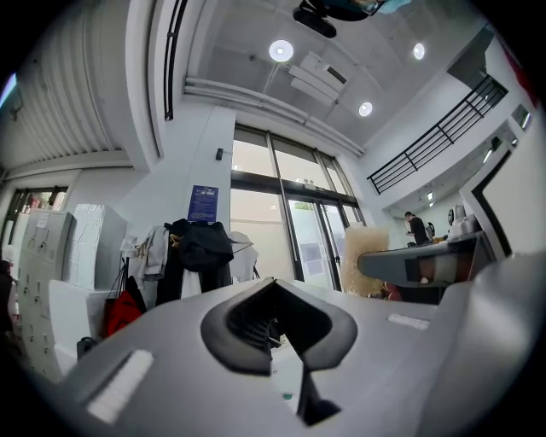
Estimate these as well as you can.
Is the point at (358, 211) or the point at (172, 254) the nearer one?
the point at (172, 254)
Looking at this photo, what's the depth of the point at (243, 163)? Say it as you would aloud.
two hundred thirty-nine centimetres
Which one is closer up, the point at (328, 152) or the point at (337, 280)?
the point at (337, 280)
